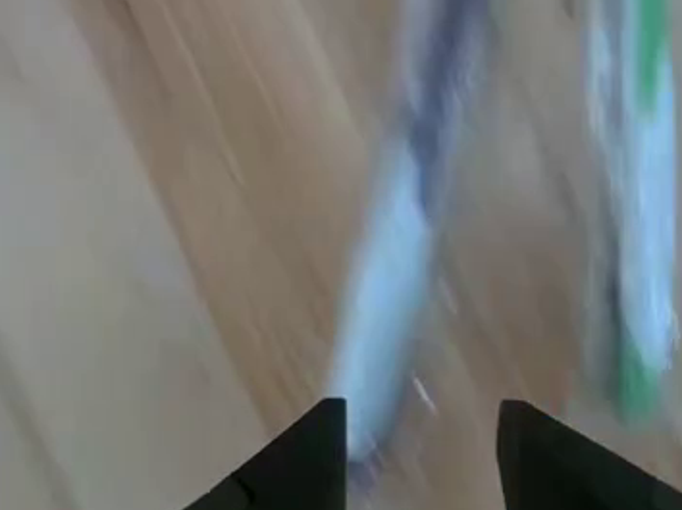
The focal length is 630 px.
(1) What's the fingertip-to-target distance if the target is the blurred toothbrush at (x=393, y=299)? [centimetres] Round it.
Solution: The blurred toothbrush at (x=393, y=299) lies roughly 3 centimetres from the fingertips.
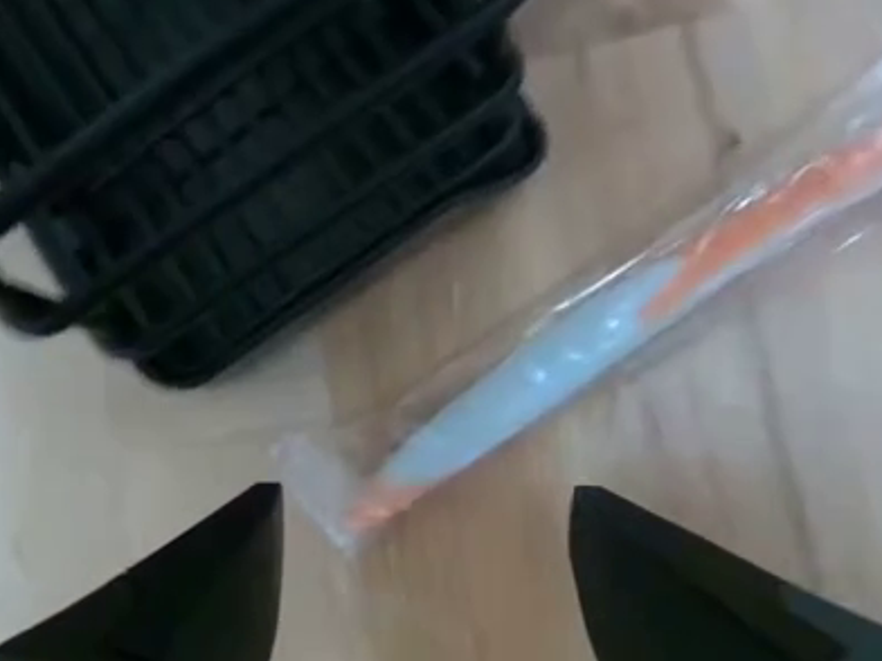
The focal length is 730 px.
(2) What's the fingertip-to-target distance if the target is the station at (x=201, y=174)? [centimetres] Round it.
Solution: The station at (x=201, y=174) lies roughly 7 centimetres from the fingertips.
